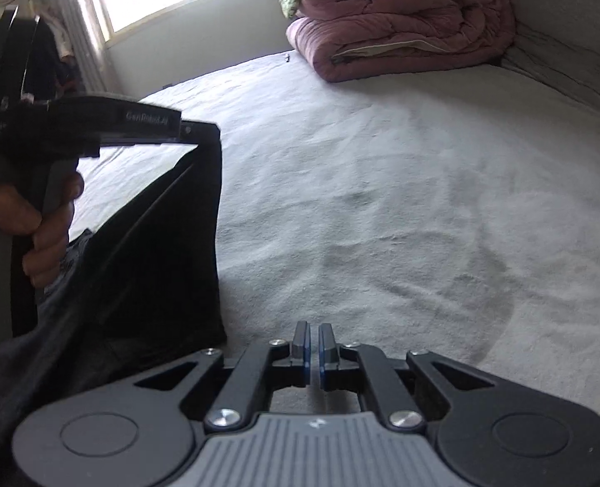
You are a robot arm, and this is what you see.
| real distance the surface at 188,8 to the surface at 336,181 | 231.0 cm |
| real distance the surface at 236,120 to the surface at 457,352 | 49.2 cm |
| real distance the surface at 181,394 to the surface at 272,8 | 235.4 cm |
| the surface at 457,352 z distance from camera | 14.5 cm |
| the surface at 272,8 z distance from camera | 170.4 cm |
| relative depth the surface at 336,181 wrt the surface at 181,394 | 22.3 cm |
| closer to viewer the surface at 228,339 vs the surface at 188,8 | the surface at 228,339 |
